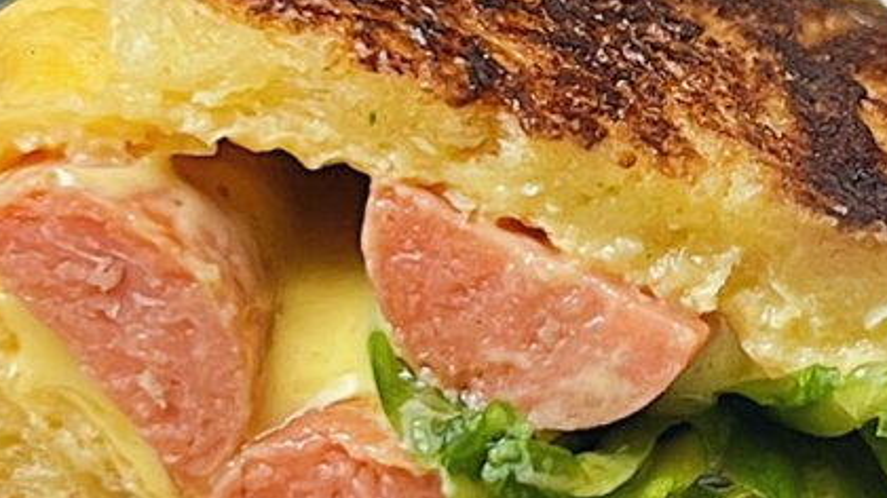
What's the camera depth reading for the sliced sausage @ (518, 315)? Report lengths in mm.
328

